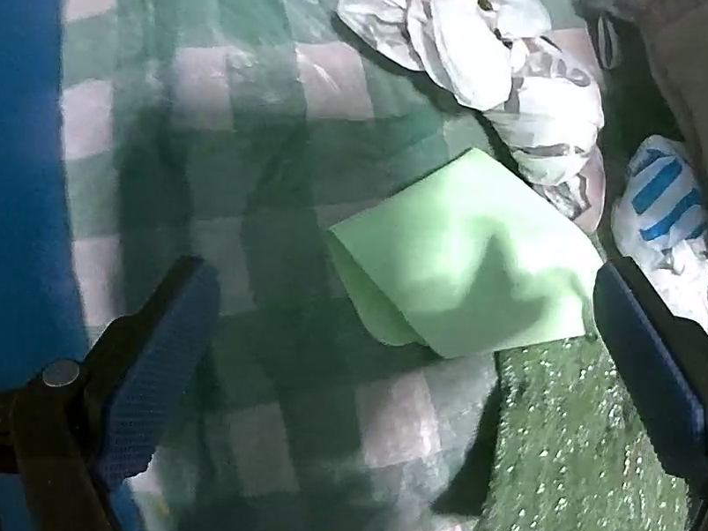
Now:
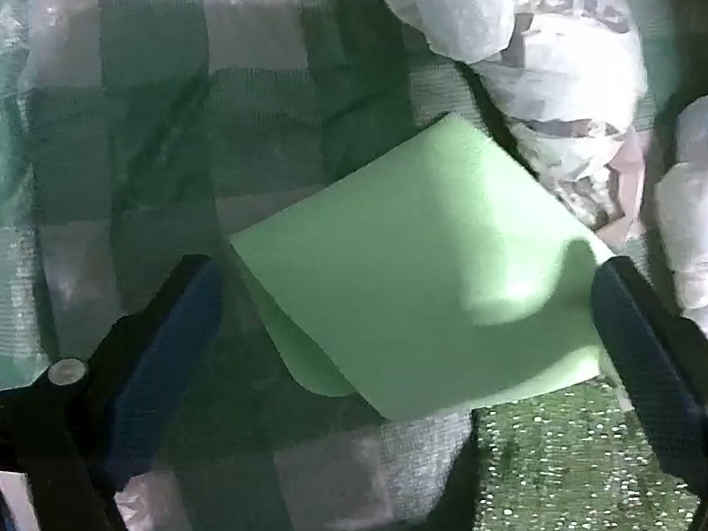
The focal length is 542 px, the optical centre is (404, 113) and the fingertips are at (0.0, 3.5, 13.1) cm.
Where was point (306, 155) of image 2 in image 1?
[375, 176]
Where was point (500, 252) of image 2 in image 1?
[510, 241]
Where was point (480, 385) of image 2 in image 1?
[501, 335]
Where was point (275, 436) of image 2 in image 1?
[355, 374]
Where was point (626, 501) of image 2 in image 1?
[612, 424]
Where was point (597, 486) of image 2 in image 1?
[588, 412]
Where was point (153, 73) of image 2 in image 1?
[269, 121]
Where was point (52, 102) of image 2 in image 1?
[198, 140]
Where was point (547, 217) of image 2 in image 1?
[542, 216]
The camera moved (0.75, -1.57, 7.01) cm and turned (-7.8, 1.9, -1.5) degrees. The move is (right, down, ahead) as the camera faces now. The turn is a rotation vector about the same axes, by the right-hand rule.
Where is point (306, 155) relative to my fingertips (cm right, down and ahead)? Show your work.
In image 1: (375, 176)
Lens distortion: small
Corrected for the turn = (375, 176) rotated by (7.8, -1.9, 1.5) degrees = (356, 101)
Disparity in y = 101 - 155 = -54 px
Pixels from centre = 101 - 113 = -12 px
Depth = (focal length · move down - pixels from centre · move ahead) / disparity = (542 · (-1.57) - (-12) · 7.01) / (-54) = (-850.94 - (-84.12)) / (-54) = -766.82 / (-54) = 14.2 cm
Right of the camera = (x - centre x) · depth / focal length = (306 - 404) · 14.2 / 542 = -2.6 cm
Down from the camera = (y - centre y) · depth / focal length = (155 - 113) · 14.2 / 542 = 1.1 cm
From the fingertips = (right, down, depth) - fingertips = (-2.6, 1.1, 14.2) - (0.0, 3.5, 13.1) = (-2.6, -2.4, 1.1) cm
Would the fingertips close on that exact spot? no
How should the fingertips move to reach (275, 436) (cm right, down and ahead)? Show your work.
In image 1: (355, 374)
Lens distortion: too large to triangulate
Estimated depth ≈ 12.3 cm
Right of the camera ≈ -3.4 cm
Down from the camera ≈ 8.6 cm
From the fingertips = (right, down, depth) - fingertips = (-3.4, 8.6, 12.3) - (0.0, 3.5, 13.1) = (-3.4, 5.1, -0.8) cm
Would the fingertips close on that exact spot? no
